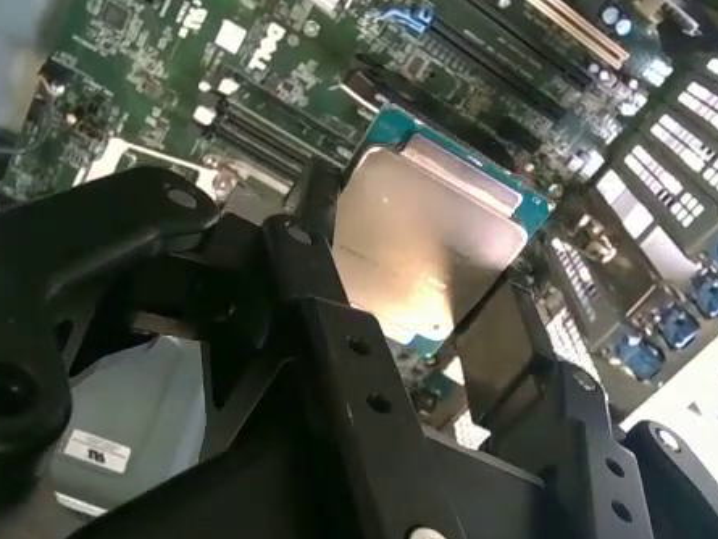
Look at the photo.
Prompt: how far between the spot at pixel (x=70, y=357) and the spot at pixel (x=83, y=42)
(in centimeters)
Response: I'd say 29.7 centimeters.

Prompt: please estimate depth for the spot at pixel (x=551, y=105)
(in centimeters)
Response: That's 33.7 centimeters.

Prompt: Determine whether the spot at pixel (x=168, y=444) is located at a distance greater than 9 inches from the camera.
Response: yes

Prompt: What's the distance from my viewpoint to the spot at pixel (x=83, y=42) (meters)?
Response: Roughly 0.334 meters from the viewpoint.

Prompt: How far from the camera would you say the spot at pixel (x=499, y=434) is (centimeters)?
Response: That's 11.9 centimeters.

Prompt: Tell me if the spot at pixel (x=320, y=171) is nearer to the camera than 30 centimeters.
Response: yes

